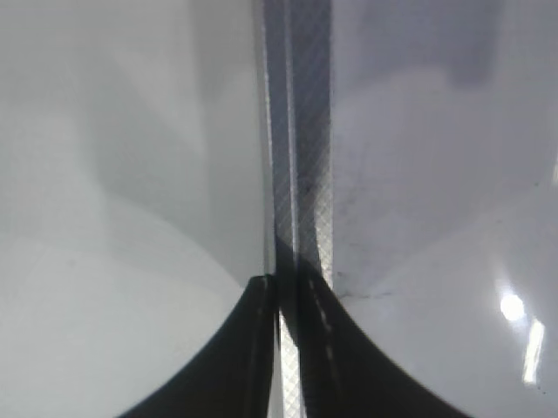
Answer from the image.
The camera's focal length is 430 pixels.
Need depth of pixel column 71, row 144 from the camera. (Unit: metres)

It's about 0.11 metres away.

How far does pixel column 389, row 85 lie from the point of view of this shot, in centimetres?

11 centimetres from the camera.

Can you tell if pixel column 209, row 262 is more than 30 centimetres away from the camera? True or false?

False.

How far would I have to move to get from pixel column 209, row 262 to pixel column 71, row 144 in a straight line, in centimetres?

About 5 centimetres, straight-line.

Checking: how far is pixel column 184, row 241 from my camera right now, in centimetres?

It's about 12 centimetres away.

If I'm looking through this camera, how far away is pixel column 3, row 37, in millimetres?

Somewhere near 101 millimetres.

